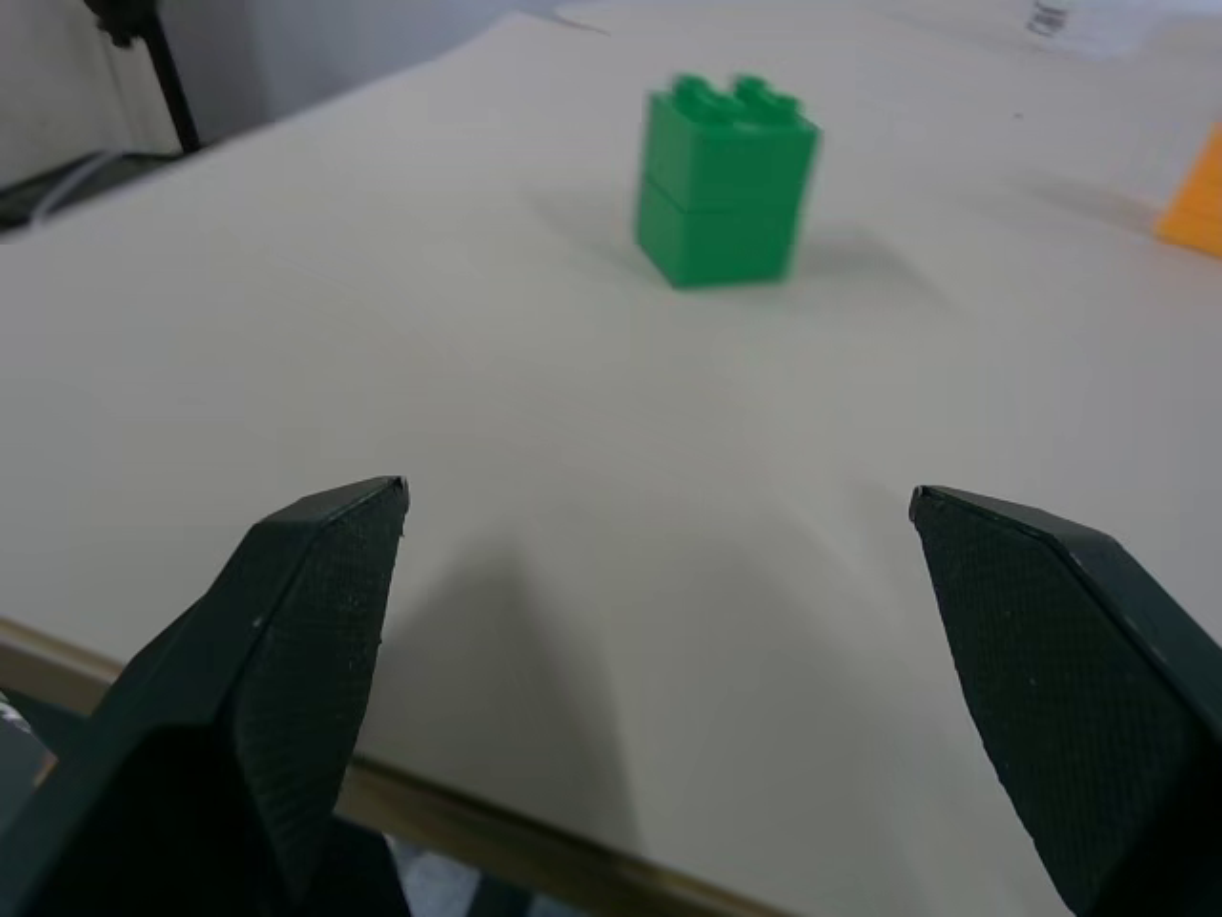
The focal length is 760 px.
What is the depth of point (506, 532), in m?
0.123
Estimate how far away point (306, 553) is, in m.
0.070
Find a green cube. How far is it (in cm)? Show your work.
Position in the image: (726, 184)
Endpoints: (716, 285), (737, 76)
Apparent size = √((737 − 716)² + (285 − 76)²) = 210 px
True size ≈ 5.2 cm
Distance from the camera = focal length × true size ÷ apparent size = 760 × 5.2 ÷ 210 = 18.8 cm
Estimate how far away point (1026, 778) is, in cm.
7.5
